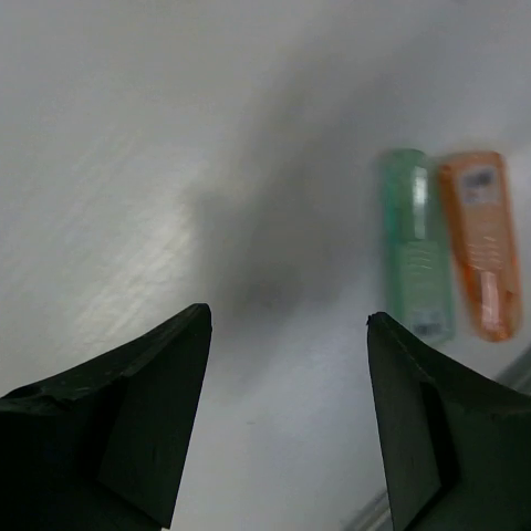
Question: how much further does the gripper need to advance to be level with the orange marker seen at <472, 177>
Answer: Approximately 6 cm.

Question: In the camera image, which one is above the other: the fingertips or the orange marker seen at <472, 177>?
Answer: The orange marker seen at <472, 177>.

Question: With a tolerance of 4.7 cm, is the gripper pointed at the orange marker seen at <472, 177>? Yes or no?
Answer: No

